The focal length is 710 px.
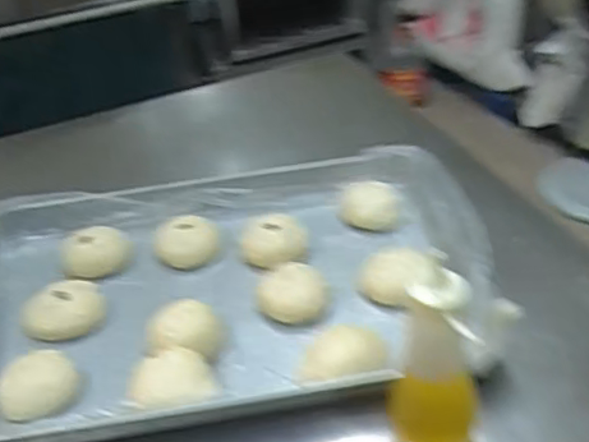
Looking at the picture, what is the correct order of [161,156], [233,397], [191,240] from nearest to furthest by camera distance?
[233,397]
[191,240]
[161,156]

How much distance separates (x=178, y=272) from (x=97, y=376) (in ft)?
0.54

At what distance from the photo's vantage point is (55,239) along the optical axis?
1.02 metres

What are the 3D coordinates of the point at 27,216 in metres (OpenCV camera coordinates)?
(-0.401, -0.007, 1.076)

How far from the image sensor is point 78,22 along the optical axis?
2.50 metres

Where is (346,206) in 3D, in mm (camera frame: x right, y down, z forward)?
(72, -20, 981)

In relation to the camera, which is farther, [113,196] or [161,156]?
[161,156]

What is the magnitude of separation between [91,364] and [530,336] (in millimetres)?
509

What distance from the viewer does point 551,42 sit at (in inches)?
98.64

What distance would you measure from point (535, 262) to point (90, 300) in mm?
548

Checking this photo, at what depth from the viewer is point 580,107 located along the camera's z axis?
2439 millimetres

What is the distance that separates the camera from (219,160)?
4.098ft

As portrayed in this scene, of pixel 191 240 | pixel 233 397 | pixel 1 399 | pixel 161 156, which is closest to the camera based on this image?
pixel 233 397

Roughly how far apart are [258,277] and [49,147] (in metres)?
0.92

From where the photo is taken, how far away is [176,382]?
0.74m

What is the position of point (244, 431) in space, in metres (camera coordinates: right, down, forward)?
(-0.050, 0.213, 0.730)

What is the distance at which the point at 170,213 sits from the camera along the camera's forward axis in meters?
1.04

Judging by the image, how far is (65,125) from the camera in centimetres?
157.3

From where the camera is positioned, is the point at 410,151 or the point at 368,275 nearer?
the point at 368,275

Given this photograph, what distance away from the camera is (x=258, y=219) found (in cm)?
97.4

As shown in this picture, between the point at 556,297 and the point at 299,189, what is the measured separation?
0.38m

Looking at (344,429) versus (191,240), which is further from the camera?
(191,240)

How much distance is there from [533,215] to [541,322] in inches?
8.48
